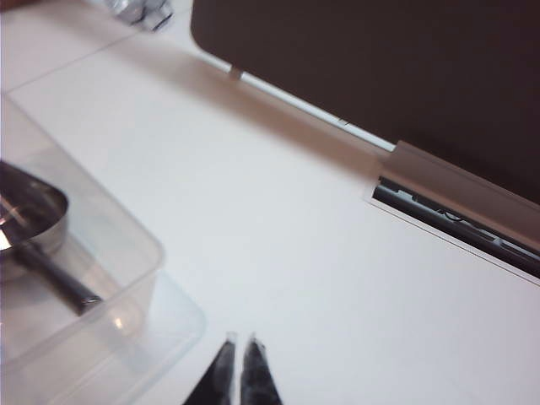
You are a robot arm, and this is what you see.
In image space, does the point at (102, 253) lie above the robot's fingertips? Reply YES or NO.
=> YES
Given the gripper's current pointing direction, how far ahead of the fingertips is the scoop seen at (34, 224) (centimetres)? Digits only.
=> 23
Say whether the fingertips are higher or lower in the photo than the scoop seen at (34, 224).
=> lower
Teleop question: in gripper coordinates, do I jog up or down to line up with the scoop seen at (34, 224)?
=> down
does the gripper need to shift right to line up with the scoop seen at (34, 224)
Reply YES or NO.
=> NO
